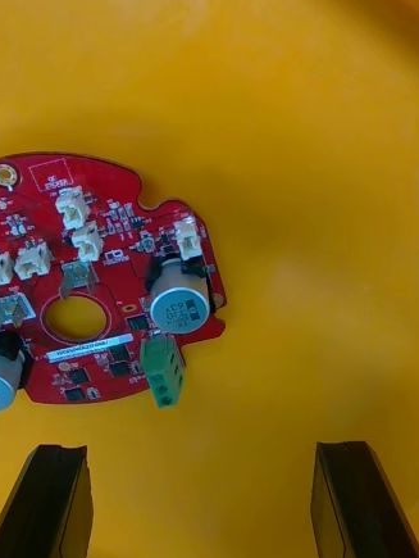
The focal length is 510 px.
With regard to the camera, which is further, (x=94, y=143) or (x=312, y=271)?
(x=312, y=271)

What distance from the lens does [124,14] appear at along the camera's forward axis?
0.122 meters

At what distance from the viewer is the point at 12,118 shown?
134mm

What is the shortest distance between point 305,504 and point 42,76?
0.598 feet

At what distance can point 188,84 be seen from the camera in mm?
131

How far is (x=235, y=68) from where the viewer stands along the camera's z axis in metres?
0.130

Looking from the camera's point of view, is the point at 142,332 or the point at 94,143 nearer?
the point at 94,143

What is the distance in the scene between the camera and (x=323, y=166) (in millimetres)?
143

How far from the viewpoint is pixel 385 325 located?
0.556ft

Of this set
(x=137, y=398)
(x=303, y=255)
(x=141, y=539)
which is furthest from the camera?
(x=141, y=539)

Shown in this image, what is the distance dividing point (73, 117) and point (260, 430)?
4.95 inches

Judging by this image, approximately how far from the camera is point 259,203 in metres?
0.148

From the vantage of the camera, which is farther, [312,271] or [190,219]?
[312,271]

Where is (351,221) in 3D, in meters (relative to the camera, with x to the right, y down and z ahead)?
(0.043, -0.018, 0.152)

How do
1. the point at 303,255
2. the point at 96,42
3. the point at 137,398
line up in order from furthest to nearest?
1. the point at 137,398
2. the point at 303,255
3. the point at 96,42

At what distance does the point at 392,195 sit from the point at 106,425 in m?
0.125

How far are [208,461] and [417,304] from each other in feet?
0.312

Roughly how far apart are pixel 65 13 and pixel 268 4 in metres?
0.052

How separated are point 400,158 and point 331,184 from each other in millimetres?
21

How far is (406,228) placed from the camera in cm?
15.3

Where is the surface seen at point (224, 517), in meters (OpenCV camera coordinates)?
(0.006, 0.094, 0.210)

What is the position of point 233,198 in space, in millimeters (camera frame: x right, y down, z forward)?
(7, -24, 147)

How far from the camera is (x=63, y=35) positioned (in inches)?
4.89
